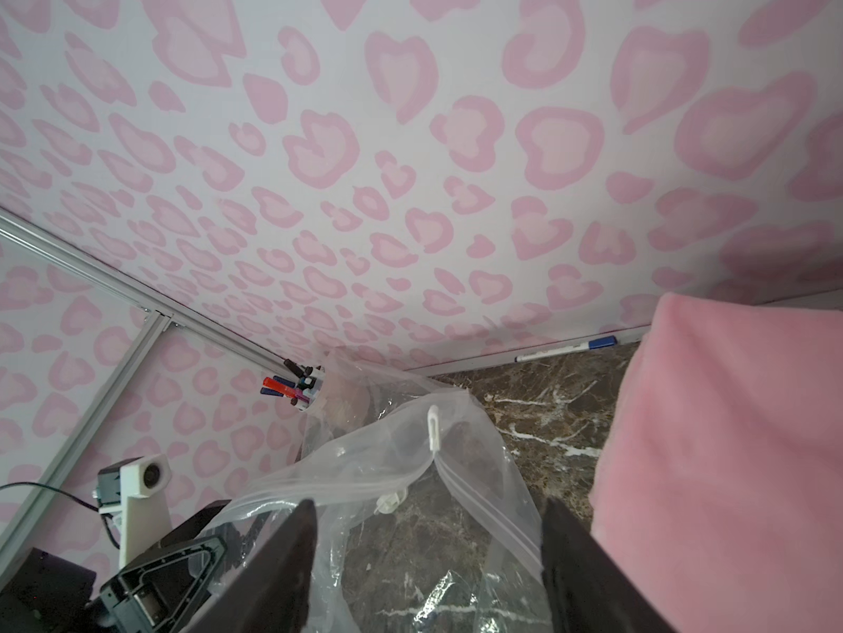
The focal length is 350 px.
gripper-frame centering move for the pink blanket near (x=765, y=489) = 19 cm to the right, 8 cm down
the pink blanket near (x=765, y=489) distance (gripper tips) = 23 cm
